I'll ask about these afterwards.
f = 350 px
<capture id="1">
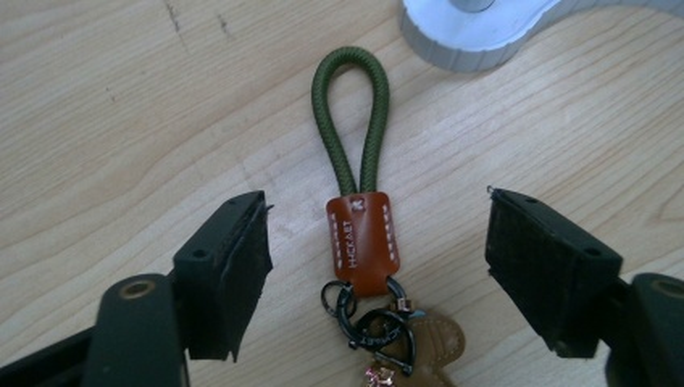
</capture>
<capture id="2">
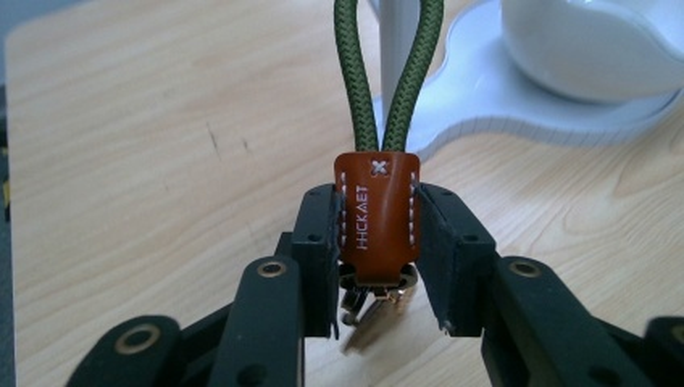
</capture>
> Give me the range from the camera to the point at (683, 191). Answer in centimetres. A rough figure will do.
21
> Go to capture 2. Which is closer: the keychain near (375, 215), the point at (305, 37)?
keychain near (375, 215)
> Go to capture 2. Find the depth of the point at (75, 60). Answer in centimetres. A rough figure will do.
33
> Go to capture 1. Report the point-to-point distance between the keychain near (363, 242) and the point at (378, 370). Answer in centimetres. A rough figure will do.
5
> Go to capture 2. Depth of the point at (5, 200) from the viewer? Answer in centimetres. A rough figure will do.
25
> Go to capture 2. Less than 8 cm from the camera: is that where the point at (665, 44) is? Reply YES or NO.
NO
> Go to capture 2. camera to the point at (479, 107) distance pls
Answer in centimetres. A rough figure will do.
24
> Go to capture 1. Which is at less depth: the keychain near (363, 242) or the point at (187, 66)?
keychain near (363, 242)
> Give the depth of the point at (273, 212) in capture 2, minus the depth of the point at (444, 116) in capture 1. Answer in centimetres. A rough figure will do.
8
